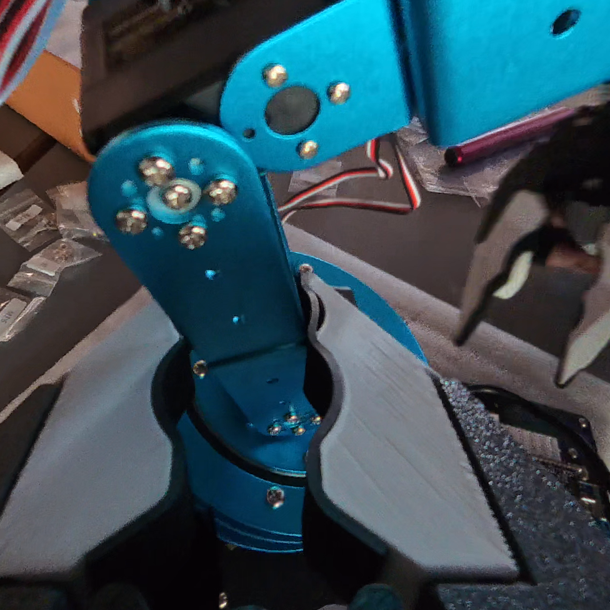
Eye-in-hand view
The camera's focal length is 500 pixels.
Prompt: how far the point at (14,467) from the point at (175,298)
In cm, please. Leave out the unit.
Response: 3.9

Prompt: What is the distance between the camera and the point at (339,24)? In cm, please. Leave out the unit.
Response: 6.3

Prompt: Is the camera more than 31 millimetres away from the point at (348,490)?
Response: Yes

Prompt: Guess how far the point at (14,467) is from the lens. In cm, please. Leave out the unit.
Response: 7.1

